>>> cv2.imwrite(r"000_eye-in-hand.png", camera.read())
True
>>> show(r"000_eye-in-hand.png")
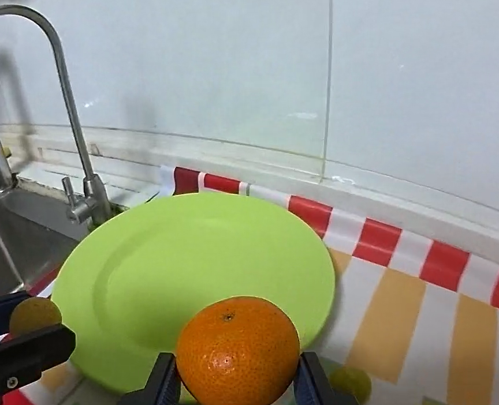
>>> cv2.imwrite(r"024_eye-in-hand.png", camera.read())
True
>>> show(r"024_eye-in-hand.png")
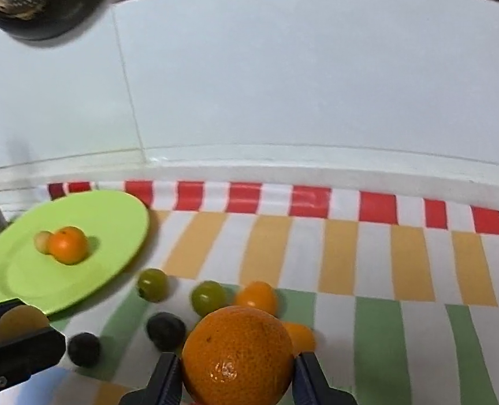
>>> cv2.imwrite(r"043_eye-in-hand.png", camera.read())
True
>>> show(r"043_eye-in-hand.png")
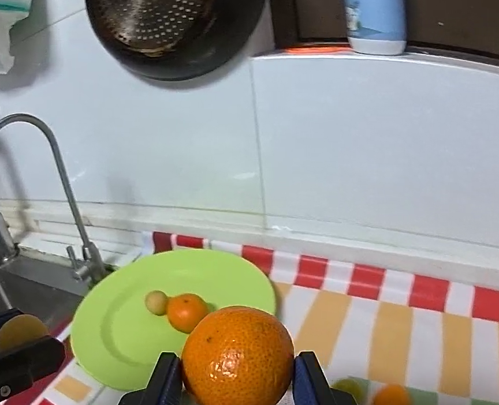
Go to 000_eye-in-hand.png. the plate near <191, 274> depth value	11 inches
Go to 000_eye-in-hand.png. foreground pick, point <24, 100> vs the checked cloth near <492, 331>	the checked cloth near <492, 331>
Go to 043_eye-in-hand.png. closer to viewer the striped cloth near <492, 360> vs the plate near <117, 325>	the striped cloth
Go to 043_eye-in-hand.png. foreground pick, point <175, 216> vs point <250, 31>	point <250, 31>
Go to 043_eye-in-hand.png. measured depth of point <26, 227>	24 inches
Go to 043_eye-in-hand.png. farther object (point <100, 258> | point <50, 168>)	point <50, 168>
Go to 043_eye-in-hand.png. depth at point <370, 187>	14 inches
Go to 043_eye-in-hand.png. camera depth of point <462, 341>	11 inches
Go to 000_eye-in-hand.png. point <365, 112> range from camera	11 inches
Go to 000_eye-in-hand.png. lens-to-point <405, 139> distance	11 inches
